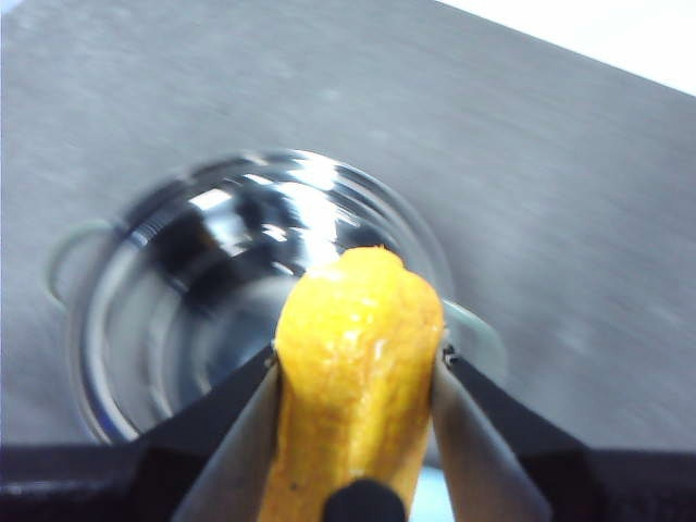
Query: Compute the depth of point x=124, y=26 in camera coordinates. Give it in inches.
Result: About 23.9 in.
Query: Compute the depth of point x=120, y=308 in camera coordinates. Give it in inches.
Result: About 12.7 in.
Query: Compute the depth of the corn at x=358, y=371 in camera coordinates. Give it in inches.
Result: About 4.1 in.
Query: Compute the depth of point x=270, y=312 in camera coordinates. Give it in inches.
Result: About 16.2 in.
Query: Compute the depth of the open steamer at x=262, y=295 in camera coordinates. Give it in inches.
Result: About 16.4 in.
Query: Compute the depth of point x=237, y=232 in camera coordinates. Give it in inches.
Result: About 14.8 in.
